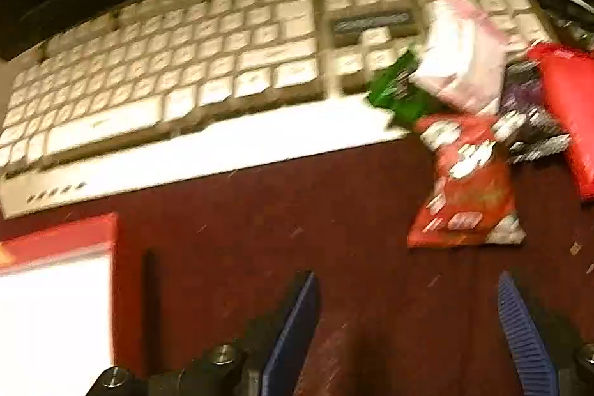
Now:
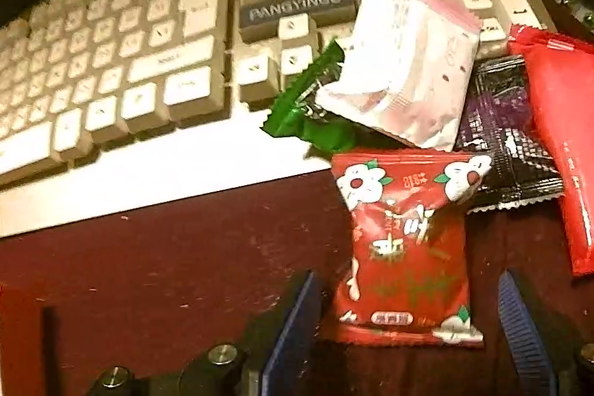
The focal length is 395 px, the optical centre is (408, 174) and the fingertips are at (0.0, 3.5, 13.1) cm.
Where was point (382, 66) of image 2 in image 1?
[452, 61]
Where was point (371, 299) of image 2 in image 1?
[450, 208]
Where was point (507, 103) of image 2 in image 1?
[529, 90]
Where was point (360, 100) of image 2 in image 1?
[439, 80]
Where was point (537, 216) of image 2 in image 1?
[552, 166]
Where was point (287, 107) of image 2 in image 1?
[382, 87]
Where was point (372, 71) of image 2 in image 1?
[446, 63]
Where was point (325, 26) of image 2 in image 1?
[397, 38]
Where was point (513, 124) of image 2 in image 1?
[533, 104]
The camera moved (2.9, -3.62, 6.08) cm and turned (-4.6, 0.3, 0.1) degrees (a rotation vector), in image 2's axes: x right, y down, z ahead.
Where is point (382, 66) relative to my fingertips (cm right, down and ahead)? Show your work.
Same point in image 1: (452, 61)
Lens distortion: small
Corrected for the turn = (452, 61) rotated by (4.6, -0.3, -0.1) degrees = (451, 26)
Shift in x = 451 − 382 = 69 px
Pixels from centre = 451 − 408 = 43 px
Depth = (focal length × move right − pixels from centre × move ahead) ÷ shift = (395 × 2.9 − 43 × 6.08) ÷ 69 = (1145.5 − 261.44) ÷ 69 = 884.06 ÷ 69 = 12.8 cm
Right of the camera = (x − centre x) × depth ÷ focal length = (382 − 408) × 12.8 ÷ 395 = -0.8 cm
Down from the camera = (y − centre y) × depth ÷ focal length = (66 − 174) × 12.8 ÷ 395 = -3.5 cm
Offset = (right, down, depth) − fingertips = (-0.8, -3.5, 12.8) − (0.0, 3.5, 13.1) = (-0.8, -7.0, -0.3) cm
Is that point where the fingertips would close? no
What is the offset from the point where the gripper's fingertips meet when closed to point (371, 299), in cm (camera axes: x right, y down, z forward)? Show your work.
Same point in image 1: (450, 208)
Lens distortion: small
Corrected for the turn = (450, 208) rotated by (4.6, -0.3, -0.1) degrees = (448, 176)
Shift in y = 176 − 299 = -123 px
Pixels from centre = 176 − 174 = 2 px
Depth = (focal length × move down − pixels from centre × move ahead) ÷ shift = (395 × (-3.62) − 2 × 6.08) ÷ (-123) = (-1429.9 − 12.16) ÷ (-123) = -1442.06 ÷ (-123) = 11.7 cm
Right of the camera = (x − centre x) × depth ÷ focal length = (371 − 408) × 11.7 ÷ 395 = -1.1 cm
Down from the camera = (y − centre y) × depth ÷ focal length = (299 − 174) × 11.7 ÷ 395 = 3.7 cm
Offset = (right, down, depth) − fingertips = (-1.1, 3.7, 11.7) − (0.0, 3.5, 13.1) = (-1.1, 0.2, -1.4) cm
Is that point where the fingertips would close? yes
